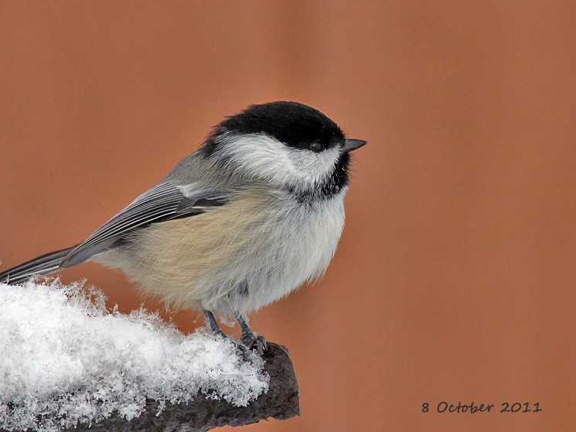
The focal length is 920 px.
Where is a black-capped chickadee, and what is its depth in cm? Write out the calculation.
Location: (230, 219)
Edges: (3, 281), (363, 144)
Span in pixels = √((363 − 3)² + (281 − 144)²) = 385 px
Real span ≈ 11.8 cm
Distance from the camera = focal length × real span ÷ span in pixels = 920 × 11.8 ÷ 385 = 28.2 cm
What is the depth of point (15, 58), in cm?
29.9
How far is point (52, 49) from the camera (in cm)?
30.2
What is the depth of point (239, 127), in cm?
28.3
